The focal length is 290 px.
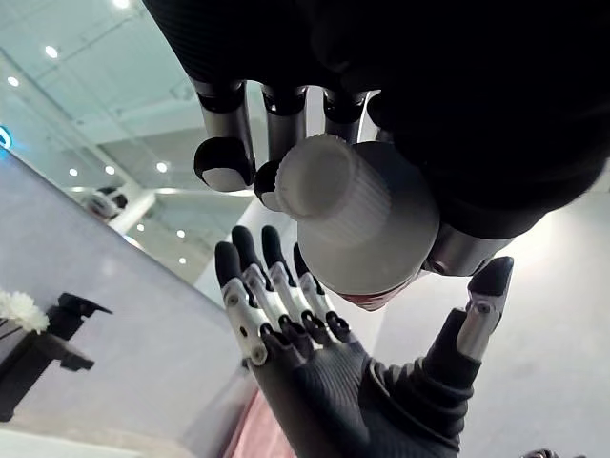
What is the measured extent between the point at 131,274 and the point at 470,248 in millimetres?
614

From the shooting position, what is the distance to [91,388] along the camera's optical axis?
0.49m

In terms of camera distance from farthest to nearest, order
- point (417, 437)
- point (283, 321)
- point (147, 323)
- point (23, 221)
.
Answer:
point (147, 323), point (23, 221), point (283, 321), point (417, 437)

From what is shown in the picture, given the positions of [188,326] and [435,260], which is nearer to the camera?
[435,260]

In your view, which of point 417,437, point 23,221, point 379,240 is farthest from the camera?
point 23,221

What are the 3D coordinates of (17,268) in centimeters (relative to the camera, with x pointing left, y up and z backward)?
(42.2, -4.4, -40.9)

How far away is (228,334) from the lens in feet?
2.49

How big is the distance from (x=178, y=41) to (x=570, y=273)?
1256 millimetres

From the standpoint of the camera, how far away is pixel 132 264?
0.55 m

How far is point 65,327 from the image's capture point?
42.4 cm

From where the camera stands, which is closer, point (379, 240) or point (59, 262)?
point (379, 240)

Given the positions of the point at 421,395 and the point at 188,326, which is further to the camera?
the point at 188,326

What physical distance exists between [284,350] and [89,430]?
575 mm

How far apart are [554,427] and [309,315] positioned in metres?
1.01

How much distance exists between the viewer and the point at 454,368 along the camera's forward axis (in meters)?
0.14

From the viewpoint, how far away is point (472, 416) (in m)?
0.88

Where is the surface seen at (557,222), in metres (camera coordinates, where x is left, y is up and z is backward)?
(-0.905, 0.056, -1.070)

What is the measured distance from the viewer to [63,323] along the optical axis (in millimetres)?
427

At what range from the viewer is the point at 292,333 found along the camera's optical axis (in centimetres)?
15.3

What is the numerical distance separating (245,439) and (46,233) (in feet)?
2.15

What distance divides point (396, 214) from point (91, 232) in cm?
57.2

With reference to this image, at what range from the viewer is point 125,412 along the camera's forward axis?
1.782 ft

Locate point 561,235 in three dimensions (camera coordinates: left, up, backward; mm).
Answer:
(-892, 10, -1035)
